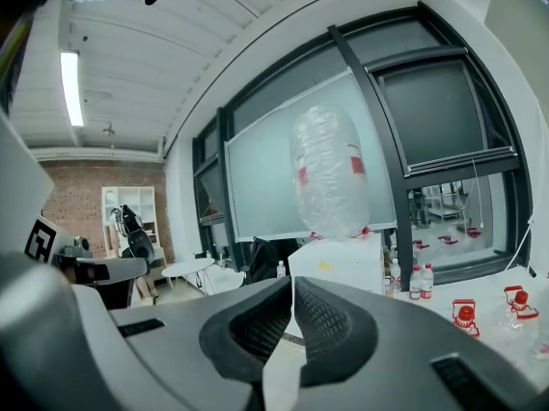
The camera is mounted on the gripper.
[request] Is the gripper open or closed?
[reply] Nearly or fully closed
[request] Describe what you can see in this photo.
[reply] A gripper reaches into a bright room with white walls, a brick wall at the back and large dark-framed windows. A big clear plastic package with red marks stands on a white box-like object. Clear bottles and containers with red parts are on a white surface to the right.
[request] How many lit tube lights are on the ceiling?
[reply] One
[request] If I'm looking through this camera, how far away is the bottle near (328, 173)? (in m) Use a full sentence.
[reply] The z-distance from the camera to the bottle near (328, 173) is 0.465 m.
[request] Looking at the bottle near (328, 173), how wide is it? (in m) Use a full sentence.
[reply] The width across the bottle near (328, 173) works out to 0.257 m.
